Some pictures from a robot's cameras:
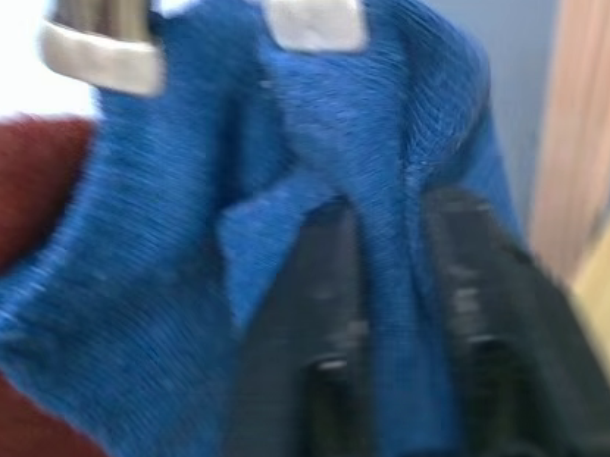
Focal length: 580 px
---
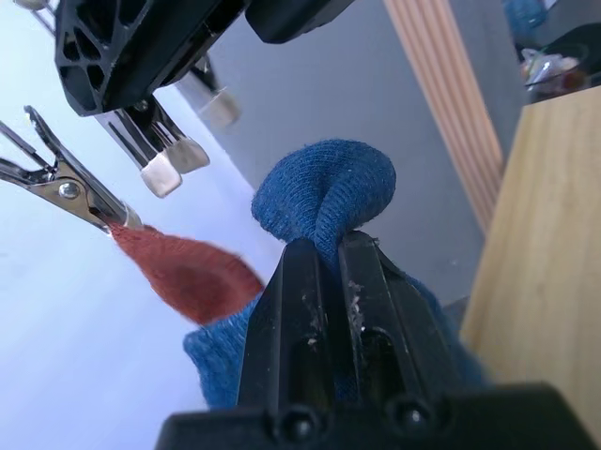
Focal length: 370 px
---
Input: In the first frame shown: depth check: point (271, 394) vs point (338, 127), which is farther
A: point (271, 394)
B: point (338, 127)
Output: B
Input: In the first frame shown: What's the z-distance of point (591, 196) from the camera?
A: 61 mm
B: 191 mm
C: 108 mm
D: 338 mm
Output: D
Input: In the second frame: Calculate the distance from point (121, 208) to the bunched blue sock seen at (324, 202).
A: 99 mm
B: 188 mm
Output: A
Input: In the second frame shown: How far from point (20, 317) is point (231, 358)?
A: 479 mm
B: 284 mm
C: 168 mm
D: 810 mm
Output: D
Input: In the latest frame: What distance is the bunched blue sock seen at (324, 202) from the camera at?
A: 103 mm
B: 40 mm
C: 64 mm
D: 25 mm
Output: A
